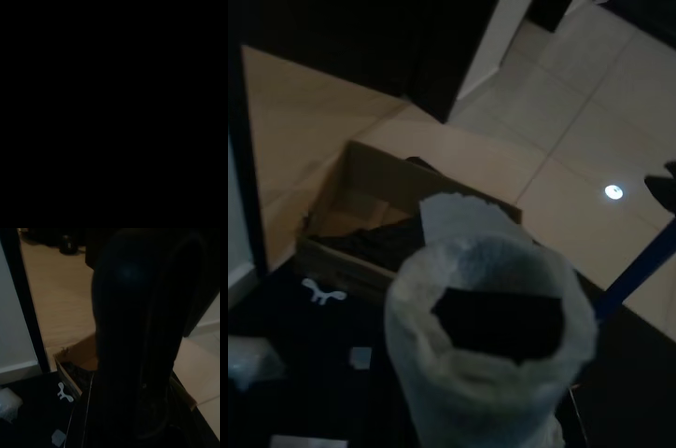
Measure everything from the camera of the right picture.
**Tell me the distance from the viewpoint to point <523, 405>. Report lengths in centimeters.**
Estimated at 10.0 cm.

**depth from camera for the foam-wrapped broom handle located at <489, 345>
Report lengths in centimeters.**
The foam-wrapped broom handle located at <489, 345> sits about 9.7 cm away.

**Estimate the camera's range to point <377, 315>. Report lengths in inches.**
Estimated at 28.1 in.

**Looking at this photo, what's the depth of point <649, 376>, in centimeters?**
Point <649, 376> sits about 84.0 cm away.

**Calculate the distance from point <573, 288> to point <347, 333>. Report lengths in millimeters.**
approx 643 mm

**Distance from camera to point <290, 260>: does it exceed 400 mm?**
Yes

